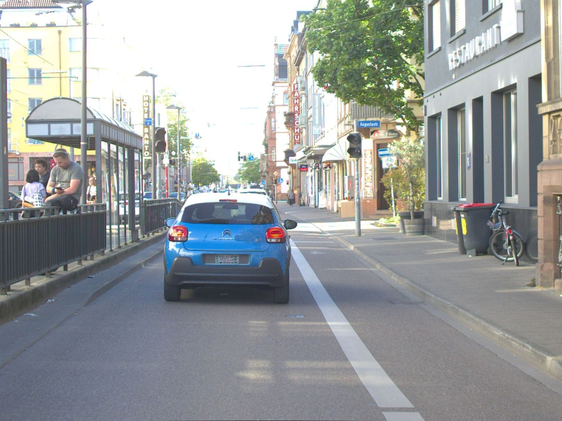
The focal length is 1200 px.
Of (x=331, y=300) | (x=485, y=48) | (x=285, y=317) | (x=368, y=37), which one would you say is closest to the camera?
(x=285, y=317)

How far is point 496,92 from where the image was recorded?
25.5 meters

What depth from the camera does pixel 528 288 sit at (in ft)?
55.4

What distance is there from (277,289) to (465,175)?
613 inches

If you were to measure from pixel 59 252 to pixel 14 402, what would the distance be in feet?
26.2

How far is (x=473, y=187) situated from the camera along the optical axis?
30.4m

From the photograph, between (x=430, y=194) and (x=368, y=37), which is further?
(x=368, y=37)

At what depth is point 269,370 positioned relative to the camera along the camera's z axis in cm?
1033

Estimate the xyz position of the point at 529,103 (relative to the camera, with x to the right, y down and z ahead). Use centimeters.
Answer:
(460, -197, 2238)

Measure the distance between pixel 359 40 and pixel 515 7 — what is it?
64.2 ft

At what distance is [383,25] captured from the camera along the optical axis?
42.8 meters

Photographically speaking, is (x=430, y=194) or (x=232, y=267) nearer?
(x=232, y=267)

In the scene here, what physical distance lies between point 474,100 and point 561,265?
44.6 ft

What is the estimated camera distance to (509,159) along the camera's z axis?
2524 cm

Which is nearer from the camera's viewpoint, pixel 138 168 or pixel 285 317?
pixel 285 317

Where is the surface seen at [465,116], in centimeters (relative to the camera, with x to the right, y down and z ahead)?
(466, -235, 3047)

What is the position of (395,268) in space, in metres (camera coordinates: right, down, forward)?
(2.06, 1.04, 21.69)

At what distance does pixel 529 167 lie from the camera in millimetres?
22662

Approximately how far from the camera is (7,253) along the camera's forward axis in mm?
13269

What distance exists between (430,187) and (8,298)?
27.7 metres

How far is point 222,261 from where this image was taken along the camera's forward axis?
15340mm

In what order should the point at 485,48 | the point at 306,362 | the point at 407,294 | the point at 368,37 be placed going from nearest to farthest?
1. the point at 306,362
2. the point at 407,294
3. the point at 485,48
4. the point at 368,37

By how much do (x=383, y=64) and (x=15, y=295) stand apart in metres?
31.7
